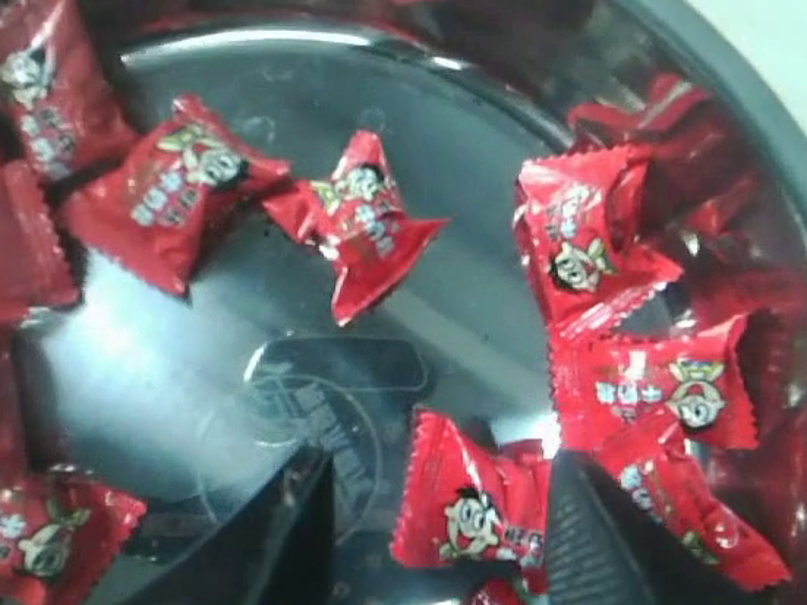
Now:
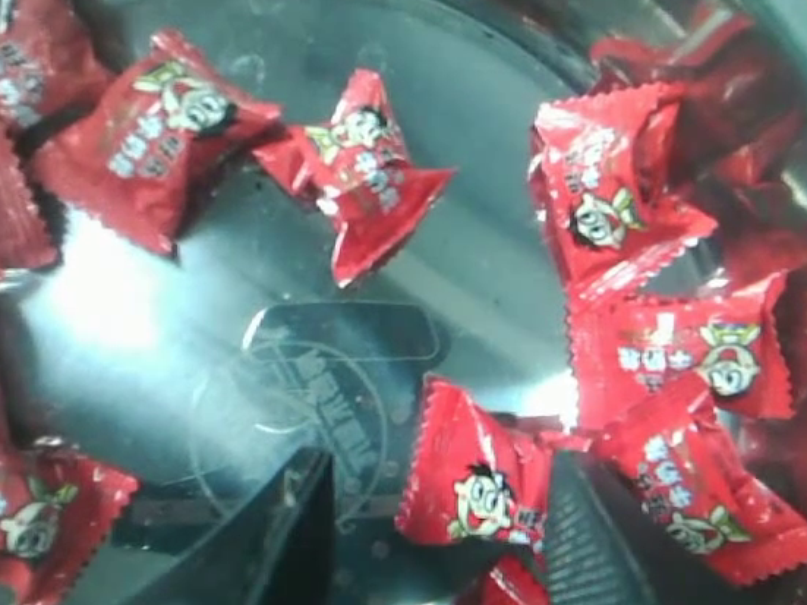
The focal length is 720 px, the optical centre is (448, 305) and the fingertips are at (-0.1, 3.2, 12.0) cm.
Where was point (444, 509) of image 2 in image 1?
[435, 533]
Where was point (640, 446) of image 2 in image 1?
[616, 474]
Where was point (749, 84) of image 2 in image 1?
[710, 146]
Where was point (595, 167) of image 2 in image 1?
[571, 219]
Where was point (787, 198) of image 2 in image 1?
[748, 248]
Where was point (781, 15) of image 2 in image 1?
[731, 88]
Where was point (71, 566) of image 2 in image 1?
[81, 585]
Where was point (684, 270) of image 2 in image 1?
[655, 311]
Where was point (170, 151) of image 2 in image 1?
[188, 203]
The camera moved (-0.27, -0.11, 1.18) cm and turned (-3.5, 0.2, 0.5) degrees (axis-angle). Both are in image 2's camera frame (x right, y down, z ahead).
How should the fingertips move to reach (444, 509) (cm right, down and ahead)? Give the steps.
Match in image 1: (435, 533)
Lens distortion: small
Without the rotation = (435, 533) rotated by (3.5, -0.2, -0.5) degrees = (434, 486)
Disparity in y = 486 − 509 = -23 px
Pixels from centre = 486 − 305 = 181 px
Depth = (focal length × move down − pixels from centre × move ahead) / disparity = (720 × (-0.11) − 181 × 1.18) / (-23) = (-79.2 − 213.58) / (-23) = -292.78 / (-23) = 12.7 cm
Right of the camera = (x − centre x) × depth / focal length = (444 − 448) × 12.7 / 720 = -0.1 cm
Down from the camera = (y − centre y) × depth / focal length = (509 − 305) × 12.7 / 720 = 3.6 cm
From the fingertips = (right, down, depth) − fingertips = (-0.1, 3.6, 12.7) − (-0.1, 3.2, 12.0) = (0.0, 0.4, 0.7) cm
Would closing now pinch that exact spot? maybe
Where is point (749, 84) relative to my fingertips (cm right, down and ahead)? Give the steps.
Match in image 1: (710, 146)
Lens distortion: small
Without the rotation = (710, 146) rotated by (3.5, -0.2, -0.5) degrees = (710, 97)
Disparity in x = 710 − 749 = -39 px
Pixels from centre = 710 − 448 = 262 px
Depth = (focal length × move right − pixels from centre × move ahead) / disparity = (720 × (-0.27) − 262 × 1.18) / (-39) = (-194.4 − 309.16) / (-39) = -503.56 / (-39) = 12.9 cm
Right of the camera = (x − centre x) × depth / focal length = (749 − 448) × 12.9 / 720 = 5.4 cm
Down from the camera = (y − centre y) × depth / focal length = (84 − 305) × 12.9 / 720 = -4.0 cm
From the fingertips = (right, down, depth) − fingertips = (5.4, -4.0, 12.9) − (-0.1, 3.2, 12.0) = (5.5, -7.2, 0.9) cm
Would closing now pinch that exact spot? no
